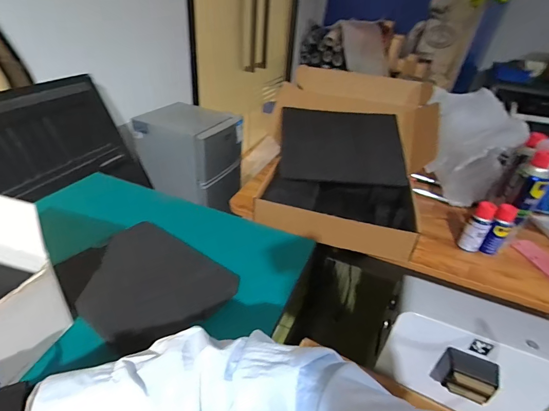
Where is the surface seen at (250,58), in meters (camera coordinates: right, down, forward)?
(-0.170, -1.023, 2.267)

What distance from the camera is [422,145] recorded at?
2.973 feet

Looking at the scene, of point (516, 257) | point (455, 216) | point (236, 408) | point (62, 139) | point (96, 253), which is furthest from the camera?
point (62, 139)

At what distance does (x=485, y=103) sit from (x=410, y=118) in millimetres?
182

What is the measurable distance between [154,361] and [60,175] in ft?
3.275

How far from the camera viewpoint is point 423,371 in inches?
35.56

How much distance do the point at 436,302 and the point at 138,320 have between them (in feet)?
2.617

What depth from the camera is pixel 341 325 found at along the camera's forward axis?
4.673 feet

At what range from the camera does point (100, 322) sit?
482 mm

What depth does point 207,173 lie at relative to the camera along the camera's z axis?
135.9 centimetres

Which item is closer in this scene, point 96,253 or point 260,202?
point 96,253

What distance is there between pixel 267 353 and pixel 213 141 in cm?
115.0

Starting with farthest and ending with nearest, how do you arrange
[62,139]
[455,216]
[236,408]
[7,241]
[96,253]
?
[62,139]
[455,216]
[96,253]
[7,241]
[236,408]

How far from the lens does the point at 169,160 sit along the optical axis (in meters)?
1.434

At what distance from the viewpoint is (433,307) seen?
3.039ft

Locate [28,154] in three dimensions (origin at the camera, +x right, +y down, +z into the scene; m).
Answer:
(-0.753, -0.155, 0.998)

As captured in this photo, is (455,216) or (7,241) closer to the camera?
(7,241)

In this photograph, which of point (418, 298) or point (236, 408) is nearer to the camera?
point (236, 408)

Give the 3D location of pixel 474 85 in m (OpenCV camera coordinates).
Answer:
(1.345, -0.808, 2.198)

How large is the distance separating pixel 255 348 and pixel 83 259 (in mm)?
440

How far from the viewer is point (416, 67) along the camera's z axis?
253.2 centimetres

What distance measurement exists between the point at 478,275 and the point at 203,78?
7.458 feet

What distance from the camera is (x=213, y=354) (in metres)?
0.250
